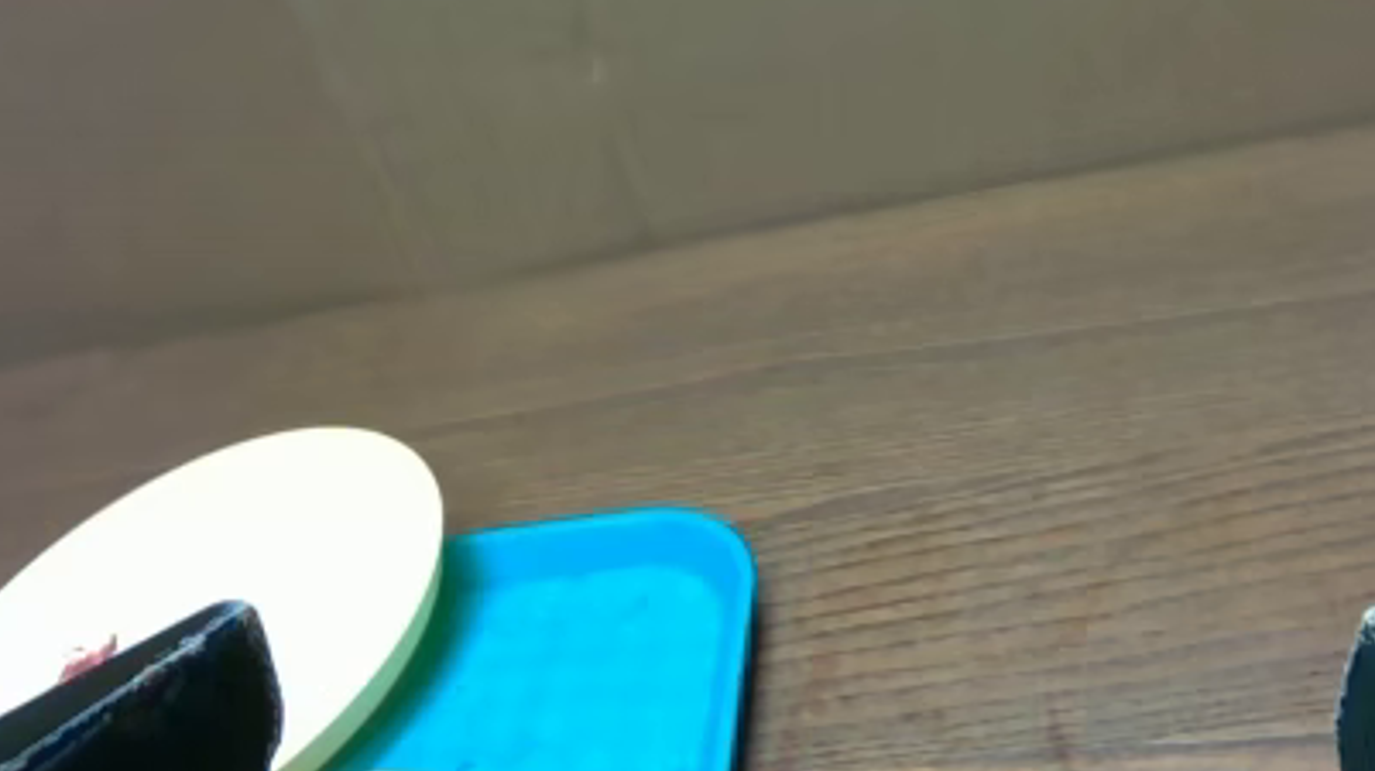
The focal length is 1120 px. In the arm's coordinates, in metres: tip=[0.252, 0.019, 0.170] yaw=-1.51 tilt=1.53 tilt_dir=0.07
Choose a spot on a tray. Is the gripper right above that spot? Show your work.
Tray: at (629, 639)
Going straight down, the gripper lands: below the picture
Offset right in the picture ≈ -0.101 m
Offset up in the picture ≈ 0.199 m
Picture right, in the arm's axes = (cos(yaw), sin(yaw)) = (cos(-1.51), sin(-1.51)) = (0.061, -0.998)
Picture up, in the arm's axes = (-sin(yaw), cos(yaw)) = (0.998, 0.061)
Move = offset right * picture right + offset up * picture up = -0.101 * (0.061, -0.998) + 0.199 * (0.998, 0.061) = (0.192, 0.113) m
New position = tip + move = (0.252, 0.019) + (0.192, 0.113) = (0.444, 0.132) m
Distance to move = sqrt(0.192^2 + 0.113^2) = 0.223 m
Lined up (within 0.02 m)? 0.223 >= 0.02, so no
